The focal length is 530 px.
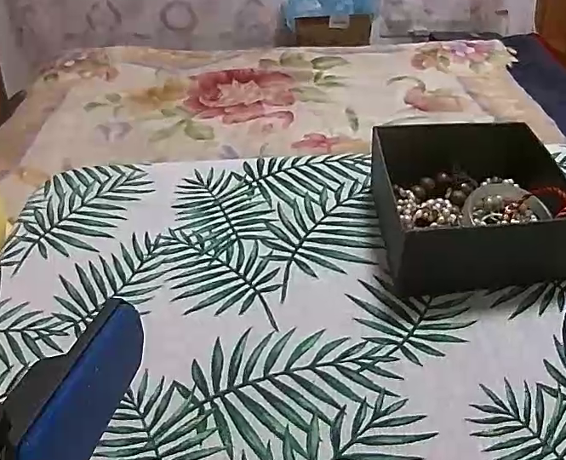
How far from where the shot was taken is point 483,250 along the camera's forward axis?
0.996 ft

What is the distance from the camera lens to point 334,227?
0.391 meters

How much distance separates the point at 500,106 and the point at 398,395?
105.8 centimetres

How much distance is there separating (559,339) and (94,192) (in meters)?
0.382

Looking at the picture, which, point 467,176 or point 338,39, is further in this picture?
point 338,39

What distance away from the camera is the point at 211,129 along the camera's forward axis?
43.88 inches

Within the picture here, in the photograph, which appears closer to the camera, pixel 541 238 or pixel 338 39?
pixel 541 238

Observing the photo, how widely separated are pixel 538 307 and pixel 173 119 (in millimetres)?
981

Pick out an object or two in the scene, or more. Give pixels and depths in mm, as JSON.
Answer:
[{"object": "leaf-print tablecloth", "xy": [322, 417], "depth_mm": 269}, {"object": "floral blanket", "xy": [271, 92], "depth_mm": 1242}, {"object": "black open box", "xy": [483, 251], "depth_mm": 304}]

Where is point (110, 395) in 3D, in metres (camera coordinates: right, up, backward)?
(-0.036, -0.034, -0.100)

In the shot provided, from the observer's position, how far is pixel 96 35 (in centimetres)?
205.2

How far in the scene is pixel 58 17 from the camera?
78.16 inches

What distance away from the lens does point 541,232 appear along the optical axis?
0.967 feet

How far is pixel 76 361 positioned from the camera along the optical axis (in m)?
0.090

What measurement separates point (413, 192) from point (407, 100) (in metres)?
0.858

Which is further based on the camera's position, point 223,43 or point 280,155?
point 223,43

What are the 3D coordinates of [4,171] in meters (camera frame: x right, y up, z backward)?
(-0.529, 0.091, -0.887)

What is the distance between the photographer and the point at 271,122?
1.134 meters
